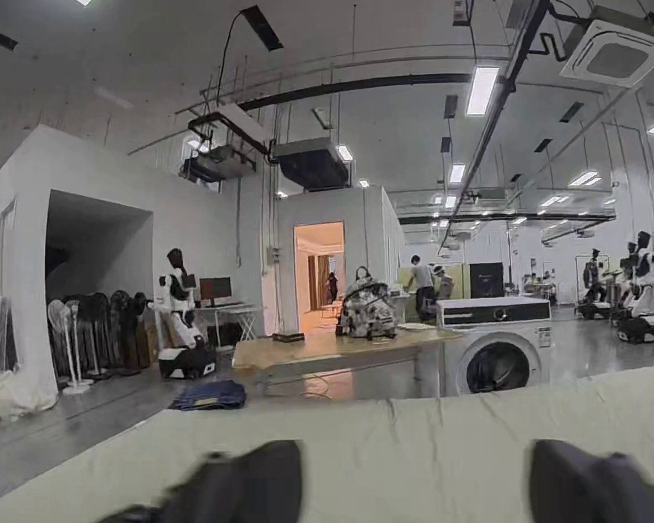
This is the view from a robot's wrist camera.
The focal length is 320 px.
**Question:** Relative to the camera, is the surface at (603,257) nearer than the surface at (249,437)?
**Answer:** no

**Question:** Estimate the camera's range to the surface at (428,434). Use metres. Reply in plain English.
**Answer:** The distance from the camera to the surface at (428,434) comes out to 0.73 m.

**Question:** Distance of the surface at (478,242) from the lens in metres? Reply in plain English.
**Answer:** The surface at (478,242) is at a depth of 7.58 m.

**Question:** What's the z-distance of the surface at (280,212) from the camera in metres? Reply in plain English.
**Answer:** Seen from the camera, the surface at (280,212) lies at a depth of 7.28 m.

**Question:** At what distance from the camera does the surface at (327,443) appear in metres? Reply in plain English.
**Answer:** The z-distance from the camera to the surface at (327,443) is 0.75 m.

